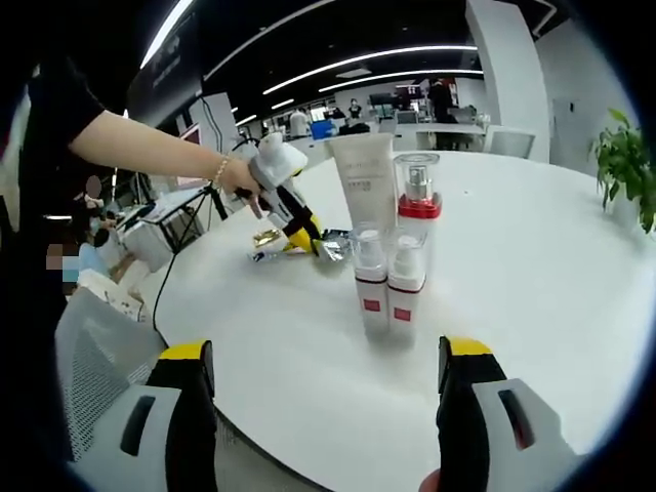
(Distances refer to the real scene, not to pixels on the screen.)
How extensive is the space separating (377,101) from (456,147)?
2.603 metres

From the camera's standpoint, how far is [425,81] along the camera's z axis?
3538 mm

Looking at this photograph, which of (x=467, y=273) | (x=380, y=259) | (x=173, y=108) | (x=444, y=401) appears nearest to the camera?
(x=444, y=401)

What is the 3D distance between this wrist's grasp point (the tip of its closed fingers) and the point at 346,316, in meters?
0.128

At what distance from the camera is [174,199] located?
0.702 meters

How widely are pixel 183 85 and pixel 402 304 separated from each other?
2.672ft

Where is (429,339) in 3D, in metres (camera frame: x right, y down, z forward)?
(0.110, 0.098, 0.193)

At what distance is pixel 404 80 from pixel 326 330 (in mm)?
5466

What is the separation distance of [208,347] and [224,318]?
23.1 centimetres

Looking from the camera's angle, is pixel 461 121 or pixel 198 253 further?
pixel 461 121

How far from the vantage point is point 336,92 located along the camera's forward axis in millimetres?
4248

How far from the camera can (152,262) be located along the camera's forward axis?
1.411 meters

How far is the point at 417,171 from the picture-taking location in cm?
15.8

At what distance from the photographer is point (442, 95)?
9.047ft

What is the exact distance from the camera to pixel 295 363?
0.209 meters

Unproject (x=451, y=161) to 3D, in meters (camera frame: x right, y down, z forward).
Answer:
(0.507, -0.341, 0.715)

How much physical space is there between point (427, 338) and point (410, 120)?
3904 mm

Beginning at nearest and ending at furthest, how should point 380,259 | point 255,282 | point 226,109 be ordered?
point 380,259, point 255,282, point 226,109

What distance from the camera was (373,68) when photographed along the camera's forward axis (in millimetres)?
3583

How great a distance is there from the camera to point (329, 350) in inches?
8.53

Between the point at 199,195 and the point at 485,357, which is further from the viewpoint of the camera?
the point at 199,195

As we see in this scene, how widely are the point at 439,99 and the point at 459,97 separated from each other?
4.400ft

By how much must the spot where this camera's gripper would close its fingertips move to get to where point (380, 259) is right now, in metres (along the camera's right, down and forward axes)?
(0.032, -0.045, 0.037)

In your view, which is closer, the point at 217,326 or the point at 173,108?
the point at 217,326

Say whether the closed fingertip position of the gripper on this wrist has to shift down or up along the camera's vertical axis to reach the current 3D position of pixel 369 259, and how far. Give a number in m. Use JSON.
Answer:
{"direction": "up", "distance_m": 0.045}

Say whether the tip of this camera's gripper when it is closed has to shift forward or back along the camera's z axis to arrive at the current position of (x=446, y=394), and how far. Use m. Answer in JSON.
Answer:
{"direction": "back", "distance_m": 0.061}

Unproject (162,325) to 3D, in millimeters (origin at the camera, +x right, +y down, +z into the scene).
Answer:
(-303, 147, 300)
